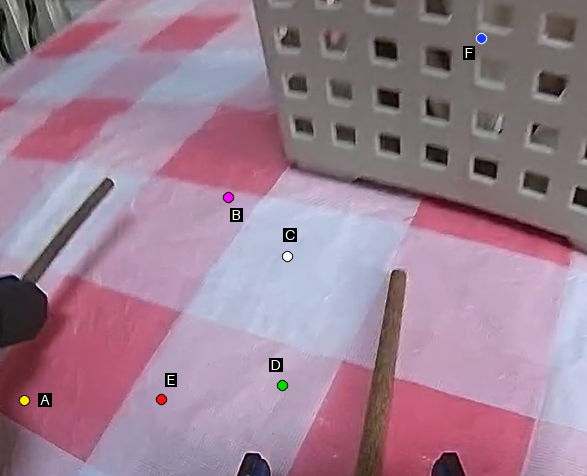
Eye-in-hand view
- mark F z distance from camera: 0.142 m
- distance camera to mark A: 0.163 m
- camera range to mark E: 0.156 m
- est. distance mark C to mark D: 0.050 m
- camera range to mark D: 0.153 m
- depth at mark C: 0.188 m
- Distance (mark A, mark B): 0.106 m
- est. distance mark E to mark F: 0.137 m
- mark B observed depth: 0.217 m
